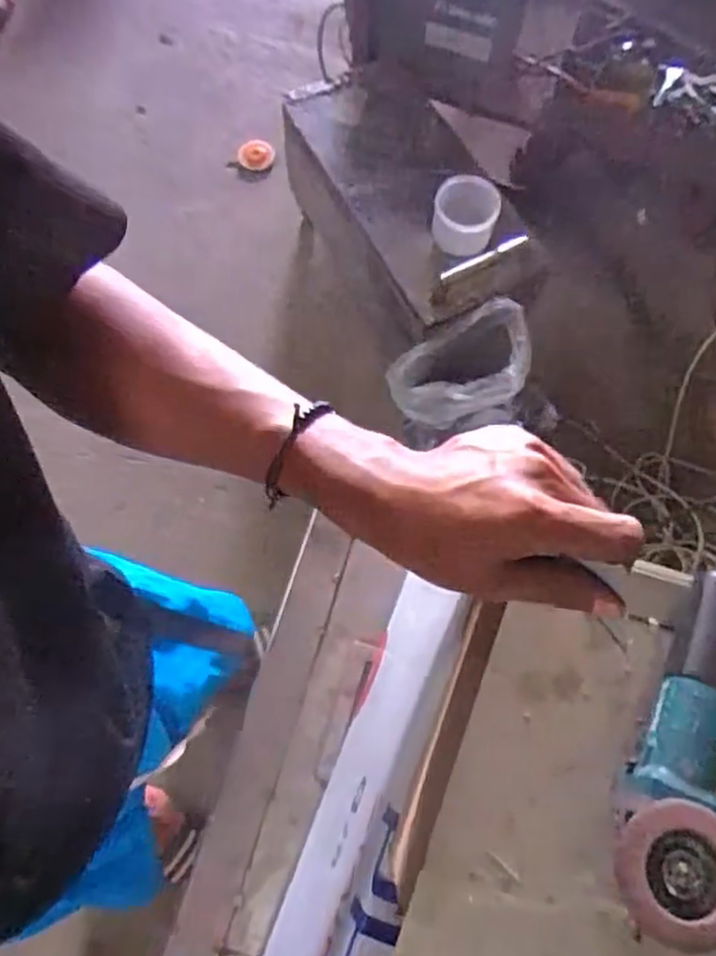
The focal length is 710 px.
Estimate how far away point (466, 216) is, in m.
1.236
